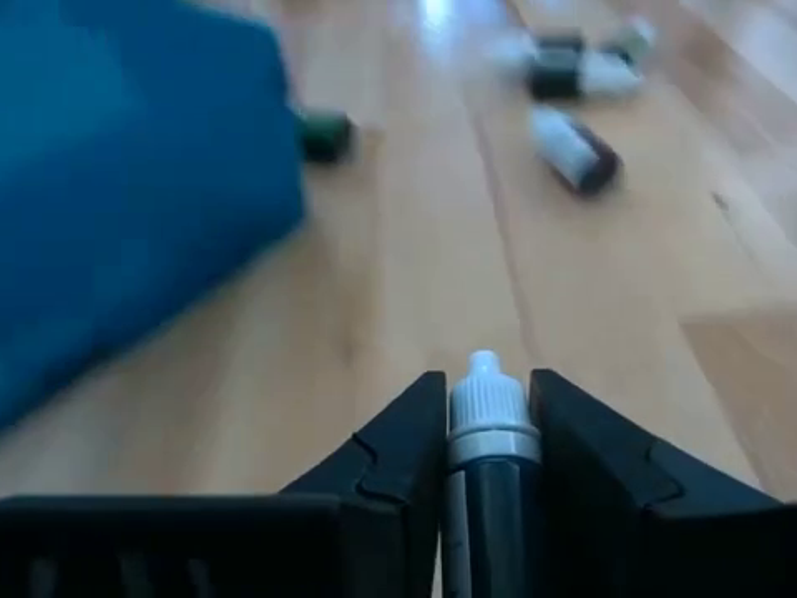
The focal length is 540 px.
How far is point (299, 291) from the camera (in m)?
0.183
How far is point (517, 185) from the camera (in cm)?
20.8
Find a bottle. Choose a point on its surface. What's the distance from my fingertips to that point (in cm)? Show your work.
Where the fingertips would meet: at (493, 398), depth ≈ 11.0 cm
Bottle: at (493, 522), depth ≈ 7.8 cm
Forward = object depth − fingertip depth = 7.8 − 11.0 = -3.2 cm
Right of the fingertips ≈ -0.3 cm
Down from the fingertips ≈ 1.3 cm
Total distance = √(forward² + right² + down²) = √((-3.2)² + (-0.3)² + 1.3²) = 3.5 cm
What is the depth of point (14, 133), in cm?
12.2
